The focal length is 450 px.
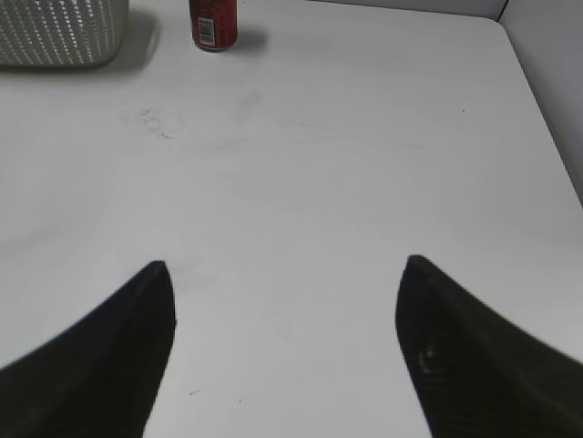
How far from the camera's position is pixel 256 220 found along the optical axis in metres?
0.391

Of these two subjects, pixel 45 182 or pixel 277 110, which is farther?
pixel 277 110

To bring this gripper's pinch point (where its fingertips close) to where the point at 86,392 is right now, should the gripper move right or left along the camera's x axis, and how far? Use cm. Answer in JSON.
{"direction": "left", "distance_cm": 3.1}

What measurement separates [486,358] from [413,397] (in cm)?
26.2

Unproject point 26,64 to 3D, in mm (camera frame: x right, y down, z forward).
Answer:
(-284, -147, 481)

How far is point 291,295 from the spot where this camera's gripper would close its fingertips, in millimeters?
233

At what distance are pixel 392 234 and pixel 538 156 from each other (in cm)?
19.7

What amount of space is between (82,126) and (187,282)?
0.690 ft

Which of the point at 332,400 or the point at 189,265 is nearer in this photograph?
the point at 332,400

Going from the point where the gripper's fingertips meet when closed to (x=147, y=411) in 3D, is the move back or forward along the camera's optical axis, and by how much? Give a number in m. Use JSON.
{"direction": "back", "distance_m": 0.020}

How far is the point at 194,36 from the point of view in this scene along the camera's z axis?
52.9 cm

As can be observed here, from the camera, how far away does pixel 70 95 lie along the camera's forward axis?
18.65 inches

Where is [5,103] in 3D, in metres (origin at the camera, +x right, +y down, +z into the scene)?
(-0.293, -0.101, 0.460)

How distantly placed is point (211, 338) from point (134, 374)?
0.242 m

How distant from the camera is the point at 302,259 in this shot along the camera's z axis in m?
0.370

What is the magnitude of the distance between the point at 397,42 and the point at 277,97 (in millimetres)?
194

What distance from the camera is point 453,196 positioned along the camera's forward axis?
0.424m

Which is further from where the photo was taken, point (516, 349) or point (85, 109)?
point (85, 109)

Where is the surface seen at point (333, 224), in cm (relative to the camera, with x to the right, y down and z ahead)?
(3.6, 2.0, 39.4)

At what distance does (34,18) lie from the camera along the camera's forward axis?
436 millimetres

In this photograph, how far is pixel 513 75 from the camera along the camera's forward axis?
1.805ft

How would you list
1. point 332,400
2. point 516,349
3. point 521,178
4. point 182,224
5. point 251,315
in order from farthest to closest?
point 521,178 > point 182,224 > point 251,315 > point 332,400 > point 516,349

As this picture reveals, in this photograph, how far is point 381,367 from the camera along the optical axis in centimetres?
32.0

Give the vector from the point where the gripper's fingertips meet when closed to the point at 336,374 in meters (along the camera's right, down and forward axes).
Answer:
(0.031, 0.095, 0.194)

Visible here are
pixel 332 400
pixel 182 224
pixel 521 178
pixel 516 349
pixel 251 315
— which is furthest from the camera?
pixel 521 178

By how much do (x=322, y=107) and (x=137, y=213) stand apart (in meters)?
0.228

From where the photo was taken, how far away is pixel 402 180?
0.433m
